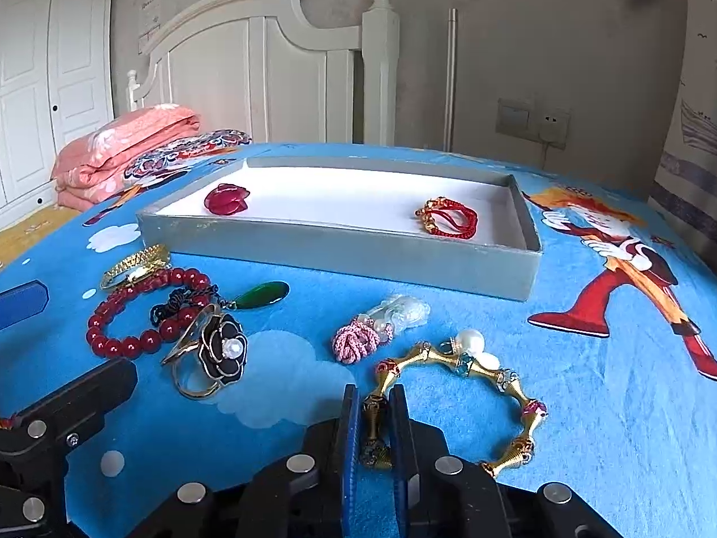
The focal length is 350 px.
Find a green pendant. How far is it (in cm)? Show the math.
Position in the image: (271, 292)
Endpoints: (231, 306), (289, 286)
Apparent size = √((289 − 231)² + (306 − 286)²) = 61 px
Physical size ≈ 3.5 cm
Depth = focal length × physical size / apparent size = 350 × 3.5 / 61 = 20.1 cm
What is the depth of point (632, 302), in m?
0.194
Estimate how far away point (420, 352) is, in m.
0.150
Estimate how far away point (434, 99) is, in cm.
75.7
